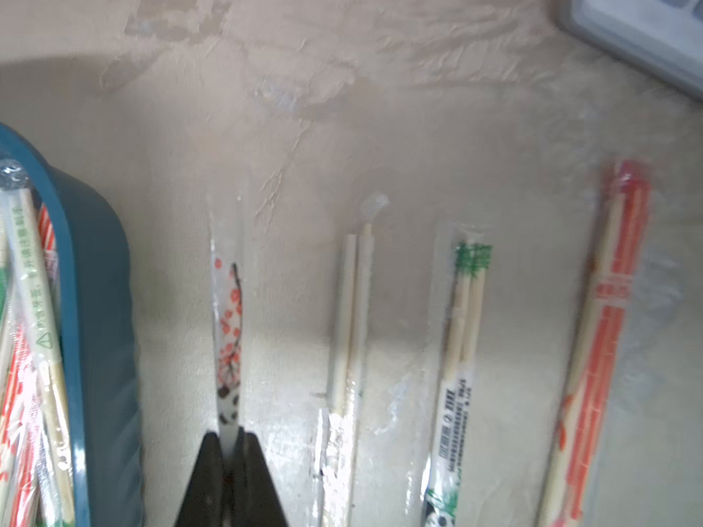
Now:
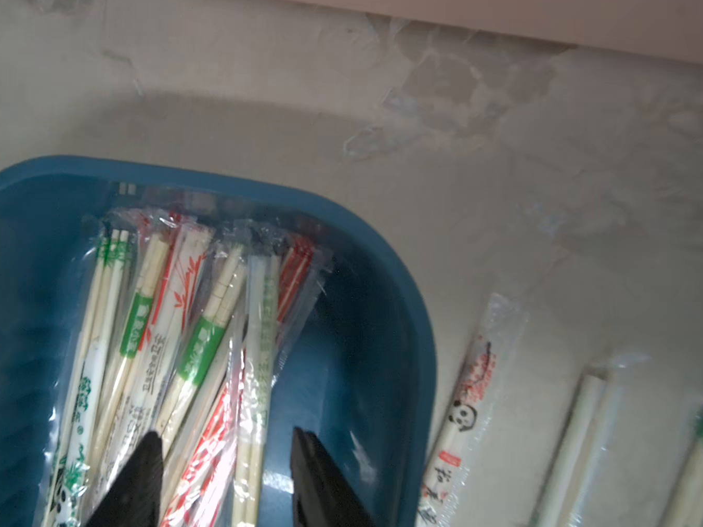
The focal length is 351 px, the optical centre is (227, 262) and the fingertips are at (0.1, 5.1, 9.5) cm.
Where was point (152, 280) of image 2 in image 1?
out of view
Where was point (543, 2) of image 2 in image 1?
out of view
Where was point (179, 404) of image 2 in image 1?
out of view
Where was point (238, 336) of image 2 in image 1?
[13, 270]
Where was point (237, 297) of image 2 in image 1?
[5, 236]
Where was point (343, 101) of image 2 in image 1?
[90, 39]
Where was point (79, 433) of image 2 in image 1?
out of view
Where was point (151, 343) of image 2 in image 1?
out of view
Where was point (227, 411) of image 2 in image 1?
[24, 342]
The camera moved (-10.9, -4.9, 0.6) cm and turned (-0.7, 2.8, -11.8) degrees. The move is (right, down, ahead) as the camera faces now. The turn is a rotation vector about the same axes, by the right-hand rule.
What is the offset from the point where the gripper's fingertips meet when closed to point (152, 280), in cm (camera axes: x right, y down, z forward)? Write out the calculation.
In image 1: out of view, so can't triangulate
Depth by eye ≈ 15.9 cm
Right of the camera = (x − centre x) × depth / focal length = (152 − 227) × 15.9 / 351 = -3.4 cm
Down from the camera = (y − centre y) × depth / focal length = (280 − 262) × 15.9 / 351 = 0.8 cm
From the fingertips = (right, down, depth) − fingertips = (-3.4, 0.8, 15.9) − (0.1, 5.1, 9.5) = (-3.5, -4.3, 6.4) cm
Between the fingers? no
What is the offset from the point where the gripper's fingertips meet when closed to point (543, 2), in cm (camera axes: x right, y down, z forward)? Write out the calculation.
In image 1: out of view, so can't triangulate
Depth by eye ≈ 13.3 cm
Right of the camera ≈ 12.0 cm
Down from the camera ≈ -9.2 cm
From the fingertips = (right, down, depth) − fingertips = (12.0, -9.2, 13.3) − (0.1, 5.1, 9.5) = (11.9, -14.3, 3.8) cm
Between the fingers? no
